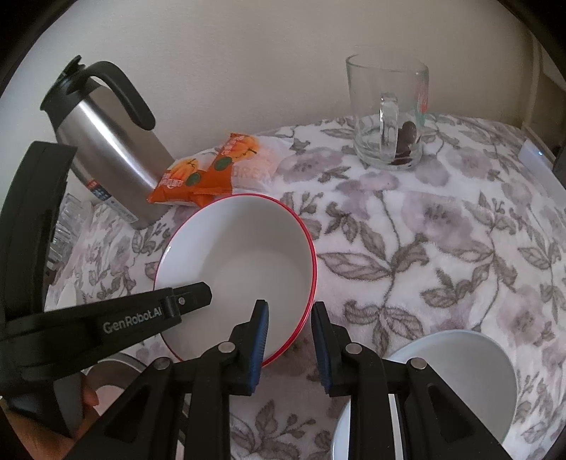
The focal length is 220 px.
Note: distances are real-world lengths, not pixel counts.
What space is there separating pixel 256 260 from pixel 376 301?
0.10 meters

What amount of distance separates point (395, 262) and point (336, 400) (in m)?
0.11

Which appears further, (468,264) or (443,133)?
(443,133)

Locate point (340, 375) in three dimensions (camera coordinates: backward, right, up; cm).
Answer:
(-6.7, 1.9, -4.5)

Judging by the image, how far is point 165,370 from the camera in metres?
0.06

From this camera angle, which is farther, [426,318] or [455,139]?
[455,139]

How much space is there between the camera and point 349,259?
0.17 metres

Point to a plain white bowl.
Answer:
(480, 380)

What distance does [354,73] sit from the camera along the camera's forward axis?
0.447ft

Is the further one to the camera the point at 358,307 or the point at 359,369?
the point at 358,307

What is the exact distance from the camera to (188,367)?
0.07 m

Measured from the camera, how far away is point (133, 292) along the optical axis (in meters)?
0.22

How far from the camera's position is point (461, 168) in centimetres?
17.8

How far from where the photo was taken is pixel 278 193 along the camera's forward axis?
8.66 inches

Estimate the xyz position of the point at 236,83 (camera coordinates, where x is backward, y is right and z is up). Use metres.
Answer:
(-0.253, -0.077, 0.251)

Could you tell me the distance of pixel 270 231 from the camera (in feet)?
0.51

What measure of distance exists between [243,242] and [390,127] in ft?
0.50

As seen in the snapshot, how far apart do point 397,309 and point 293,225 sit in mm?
97

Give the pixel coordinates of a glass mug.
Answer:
[389,113]
